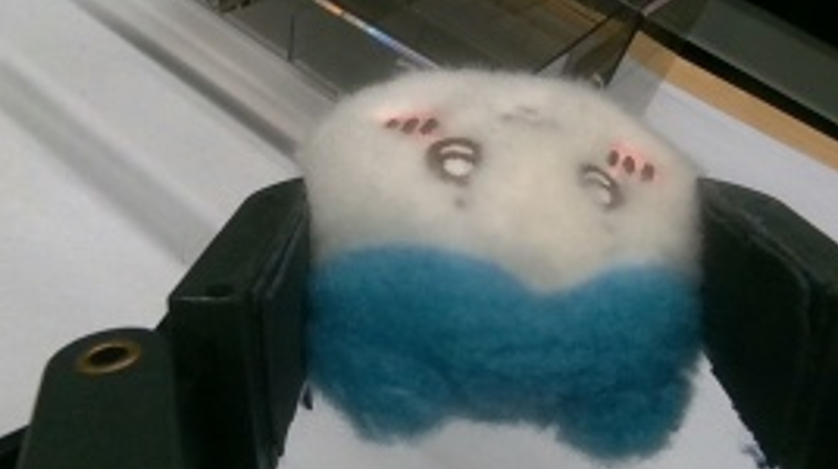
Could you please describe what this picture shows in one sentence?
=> A fuzzy white and blue plush toy with a cute face, seen upside down, is held between two dark gripper jaws above a white surface.
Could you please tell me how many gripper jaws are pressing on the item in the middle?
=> Two jaws.
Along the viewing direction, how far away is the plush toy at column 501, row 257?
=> The estimated depth of the plush toy at column 501, row 257 from the camera is 2.9 inches.
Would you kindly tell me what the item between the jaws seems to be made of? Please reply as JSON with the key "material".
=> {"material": "soft, fuzzy plush fabric"}
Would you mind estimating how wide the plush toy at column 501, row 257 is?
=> Edge to edge, the plush toy at column 501, row 257 spans 1.9 inches.
